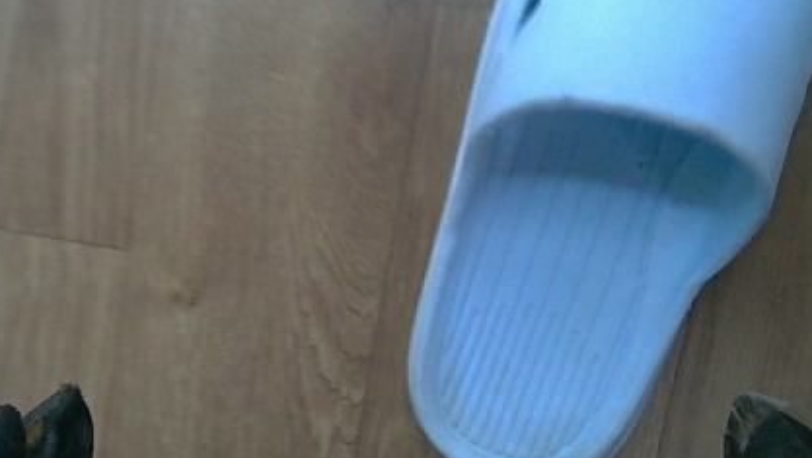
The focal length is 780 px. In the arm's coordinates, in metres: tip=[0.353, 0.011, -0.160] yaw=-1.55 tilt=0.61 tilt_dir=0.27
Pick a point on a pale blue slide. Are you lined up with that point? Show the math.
Pale blue slide: at (571, 258)
Spot straight below the gripper: (435, 343)
Gap right in the picture ≈ 0.046 m
Gap up in the picture ≈ 0.030 m
Picture right, in the arm's axes = (cos(yaw), sin(yaw)) = (cos(-1.55), sin(-1.55)) = (0.021, -1.000)
Picture up, in the arm's axes = (-sin(yaw), cos(yaw)) = (1.000, 0.021)
Move = gap right * picture right + gap up * picture up = 0.046 * (0.021, -1.000) + 0.030 * (1.000, 0.021) = (0.031, -0.045) m
Goal = tip + move = (0.353, 0.011) + (0.031, -0.045) = (0.384, -0.034) m
Distance to move = sqrt(0.031^2 + (-0.045)^2) = 0.055 m
Lined up (within 0.02 m)? 0.055 >= 0.02, so no
